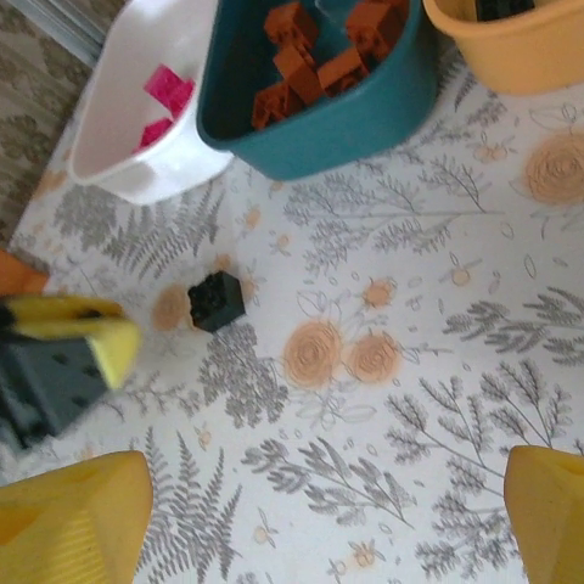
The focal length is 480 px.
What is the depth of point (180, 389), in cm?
33.5
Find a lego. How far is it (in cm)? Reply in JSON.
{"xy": [217, 297], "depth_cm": 31.6}
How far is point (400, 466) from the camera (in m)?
0.234
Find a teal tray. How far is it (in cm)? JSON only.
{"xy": [344, 128], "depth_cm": 27.9}
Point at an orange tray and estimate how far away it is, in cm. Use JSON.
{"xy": [563, 43], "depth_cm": 22.4}
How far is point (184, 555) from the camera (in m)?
0.282
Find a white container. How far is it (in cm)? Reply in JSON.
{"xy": [155, 33], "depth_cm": 50.9}
